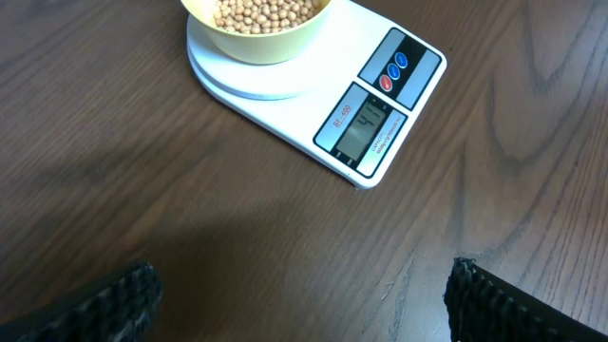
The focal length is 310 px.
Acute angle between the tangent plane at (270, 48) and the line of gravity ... 16 degrees
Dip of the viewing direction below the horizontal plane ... 70 degrees
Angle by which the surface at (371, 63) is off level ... 7 degrees
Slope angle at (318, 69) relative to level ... 32 degrees
